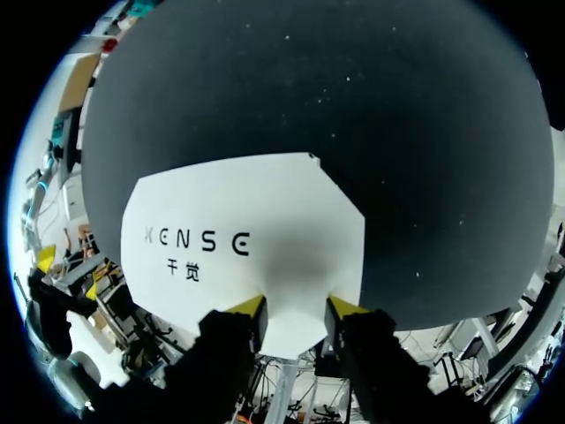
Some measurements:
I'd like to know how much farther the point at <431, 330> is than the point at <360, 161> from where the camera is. 36.9 inches
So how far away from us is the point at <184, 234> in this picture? 4.9 inches
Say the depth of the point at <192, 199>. 5.0 inches
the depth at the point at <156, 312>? 5.5 inches
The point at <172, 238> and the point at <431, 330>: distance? 71.4 inches
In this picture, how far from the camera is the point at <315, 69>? 4.7 inches
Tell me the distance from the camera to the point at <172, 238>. 4.9 inches
